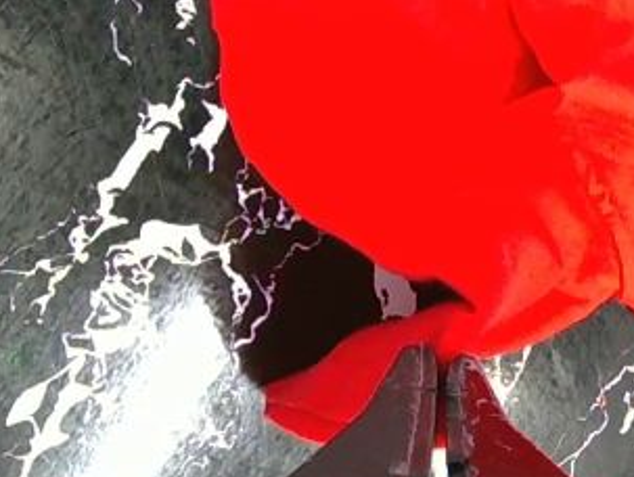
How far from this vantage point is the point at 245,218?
28.4 cm

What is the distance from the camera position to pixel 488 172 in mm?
290

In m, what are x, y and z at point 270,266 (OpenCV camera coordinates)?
(-0.015, 0.010, 0.288)

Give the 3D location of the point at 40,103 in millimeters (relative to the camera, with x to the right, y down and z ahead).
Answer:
(-82, -40, 264)

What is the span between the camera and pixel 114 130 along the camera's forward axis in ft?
0.885

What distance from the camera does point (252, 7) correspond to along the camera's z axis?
0.882 ft

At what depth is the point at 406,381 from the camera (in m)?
0.124

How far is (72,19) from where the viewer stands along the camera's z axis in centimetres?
26.3

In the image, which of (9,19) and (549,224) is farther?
(549,224)

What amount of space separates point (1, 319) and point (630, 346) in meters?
0.240

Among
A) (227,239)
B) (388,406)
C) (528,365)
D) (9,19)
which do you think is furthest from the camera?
(528,365)

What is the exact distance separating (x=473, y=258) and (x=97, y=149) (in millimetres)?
125

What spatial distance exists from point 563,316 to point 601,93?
0.280 feet

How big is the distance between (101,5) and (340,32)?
7.4 centimetres

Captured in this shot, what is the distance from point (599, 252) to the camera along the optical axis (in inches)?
12.45

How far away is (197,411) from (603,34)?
7.98 inches

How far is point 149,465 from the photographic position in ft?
0.938

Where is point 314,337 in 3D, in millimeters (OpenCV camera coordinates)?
(0, 36, 296)

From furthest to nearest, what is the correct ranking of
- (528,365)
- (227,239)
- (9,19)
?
(528,365) > (227,239) > (9,19)

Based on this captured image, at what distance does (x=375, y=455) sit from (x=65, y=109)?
201mm

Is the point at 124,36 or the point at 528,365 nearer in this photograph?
the point at 124,36

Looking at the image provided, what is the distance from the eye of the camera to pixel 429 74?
288 millimetres

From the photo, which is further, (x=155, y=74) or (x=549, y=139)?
(x=549, y=139)
